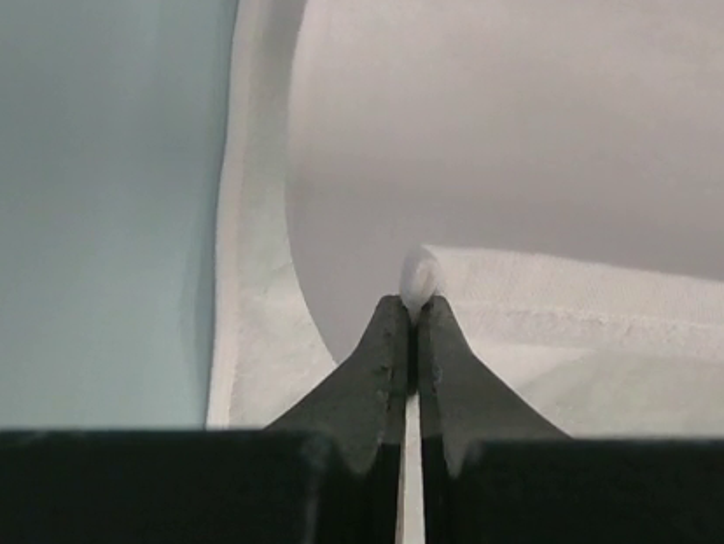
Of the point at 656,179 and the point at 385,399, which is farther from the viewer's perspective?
the point at 656,179

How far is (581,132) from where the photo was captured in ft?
0.960

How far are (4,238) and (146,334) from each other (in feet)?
0.180

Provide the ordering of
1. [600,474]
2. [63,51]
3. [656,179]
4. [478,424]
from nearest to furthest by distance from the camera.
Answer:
[600,474] → [478,424] → [63,51] → [656,179]

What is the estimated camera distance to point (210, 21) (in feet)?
0.823

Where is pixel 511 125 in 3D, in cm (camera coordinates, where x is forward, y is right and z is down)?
(28.2, 6.3, -6.2)

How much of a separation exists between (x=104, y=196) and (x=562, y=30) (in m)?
0.200

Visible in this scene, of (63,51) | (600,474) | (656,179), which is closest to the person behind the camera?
(600,474)

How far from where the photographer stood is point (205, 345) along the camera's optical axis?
10.05 inches

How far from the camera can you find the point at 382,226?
10.33 inches

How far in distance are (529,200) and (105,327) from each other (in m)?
0.167

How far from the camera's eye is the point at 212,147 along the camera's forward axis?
0.252 metres

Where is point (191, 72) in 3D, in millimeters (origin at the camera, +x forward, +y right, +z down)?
(249, -61, -72)

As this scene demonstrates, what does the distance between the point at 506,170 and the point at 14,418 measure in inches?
7.84

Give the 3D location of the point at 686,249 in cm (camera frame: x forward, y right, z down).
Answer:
(29.7, 14.7, -1.0)

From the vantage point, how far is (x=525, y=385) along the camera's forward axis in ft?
0.958

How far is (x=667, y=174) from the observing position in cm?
30.5

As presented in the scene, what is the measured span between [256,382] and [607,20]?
220 millimetres

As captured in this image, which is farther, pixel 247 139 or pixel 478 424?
pixel 247 139

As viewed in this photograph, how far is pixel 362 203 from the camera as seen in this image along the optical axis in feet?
0.859

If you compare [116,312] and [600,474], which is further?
[116,312]

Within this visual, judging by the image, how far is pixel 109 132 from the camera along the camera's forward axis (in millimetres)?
241

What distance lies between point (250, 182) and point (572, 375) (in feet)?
0.533
